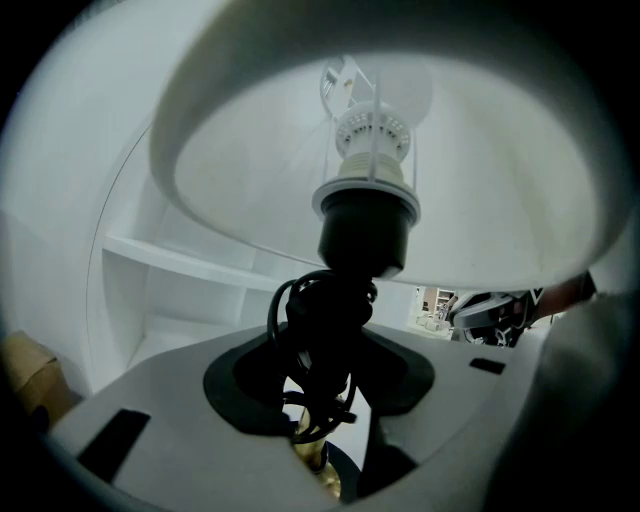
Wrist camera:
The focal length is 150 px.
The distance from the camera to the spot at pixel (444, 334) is 1018 mm.
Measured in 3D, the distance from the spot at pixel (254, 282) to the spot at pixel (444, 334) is 1588 mm.
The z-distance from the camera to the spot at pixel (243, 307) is 416 mm.
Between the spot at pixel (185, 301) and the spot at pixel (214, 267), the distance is 270 mm.
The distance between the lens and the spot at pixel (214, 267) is 183 mm.
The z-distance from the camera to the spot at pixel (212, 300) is 364 mm.
